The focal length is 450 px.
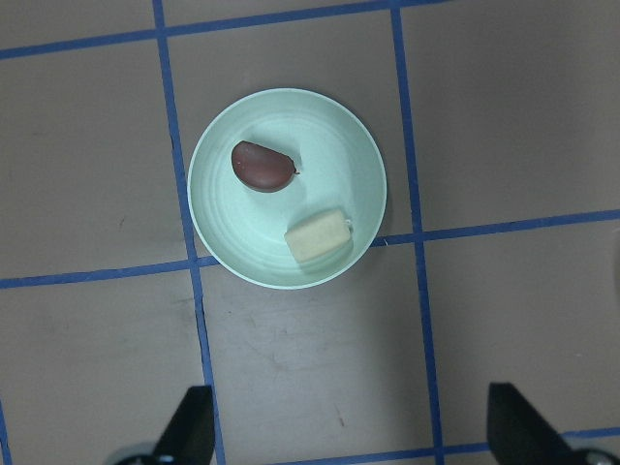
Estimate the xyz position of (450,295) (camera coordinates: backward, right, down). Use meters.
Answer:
(-0.480, 0.147, 0.069)

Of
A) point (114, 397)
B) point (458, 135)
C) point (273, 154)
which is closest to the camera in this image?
point (273, 154)

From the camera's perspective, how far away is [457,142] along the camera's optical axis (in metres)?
0.466

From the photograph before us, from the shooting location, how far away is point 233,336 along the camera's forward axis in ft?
1.602

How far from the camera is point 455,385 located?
48.9cm

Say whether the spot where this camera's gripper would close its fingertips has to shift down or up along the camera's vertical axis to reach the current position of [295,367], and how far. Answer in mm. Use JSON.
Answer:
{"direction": "down", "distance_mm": 90}

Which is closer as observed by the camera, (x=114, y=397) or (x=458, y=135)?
(x=458, y=135)

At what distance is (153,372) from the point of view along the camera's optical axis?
0.493 m

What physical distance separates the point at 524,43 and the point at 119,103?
42.3 cm

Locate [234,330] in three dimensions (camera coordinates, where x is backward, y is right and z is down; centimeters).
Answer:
(-48.8, -8.6, 10.8)

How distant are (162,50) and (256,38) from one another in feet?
0.323

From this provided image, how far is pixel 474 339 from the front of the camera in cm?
48.4

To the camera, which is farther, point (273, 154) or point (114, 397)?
point (114, 397)

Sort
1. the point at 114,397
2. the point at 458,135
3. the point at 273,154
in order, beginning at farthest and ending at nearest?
the point at 114,397 > the point at 458,135 > the point at 273,154

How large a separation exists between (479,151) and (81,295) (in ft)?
1.482

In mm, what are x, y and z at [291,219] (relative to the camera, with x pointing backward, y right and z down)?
(-474, -24, -13)

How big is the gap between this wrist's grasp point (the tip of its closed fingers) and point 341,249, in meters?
0.310

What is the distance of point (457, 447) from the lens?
494 mm

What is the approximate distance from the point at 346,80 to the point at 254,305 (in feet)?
0.841

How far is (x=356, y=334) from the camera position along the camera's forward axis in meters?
0.486

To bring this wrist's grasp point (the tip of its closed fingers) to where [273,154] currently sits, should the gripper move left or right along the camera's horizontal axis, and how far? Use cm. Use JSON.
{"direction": "left", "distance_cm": 5.1}

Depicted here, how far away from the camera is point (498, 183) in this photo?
46.9 cm

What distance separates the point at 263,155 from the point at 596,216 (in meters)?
0.353

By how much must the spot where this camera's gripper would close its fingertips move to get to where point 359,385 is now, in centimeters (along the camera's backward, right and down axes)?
(-33.0, 3.8, 10.9)

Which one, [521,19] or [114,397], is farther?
[114,397]

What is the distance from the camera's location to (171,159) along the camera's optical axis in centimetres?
47.3

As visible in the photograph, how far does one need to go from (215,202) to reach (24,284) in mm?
231
